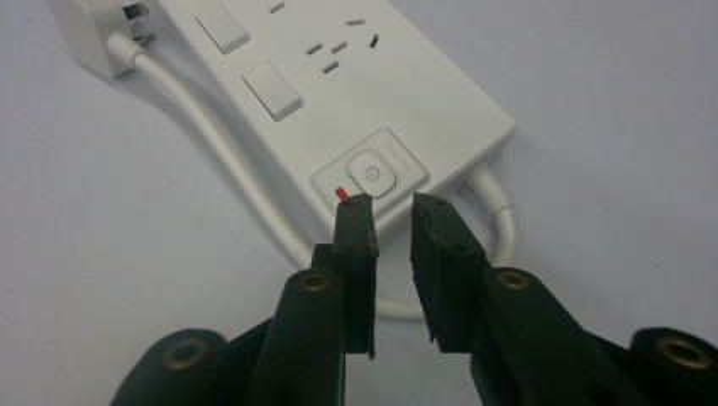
Should the camera swing right or left to carry the plug away from the centre of the view?
=> right
If you cut the picture in two and binned the half with the plug, which half, left or right, did you bin?
=> left
In a swap of the switch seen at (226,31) and the power strip, is the power strip's trip across the image toward the right or left?
=> left
Seen from the camera, does reaching the power strip from its right put the hand between the switch and the power strip?
=> no
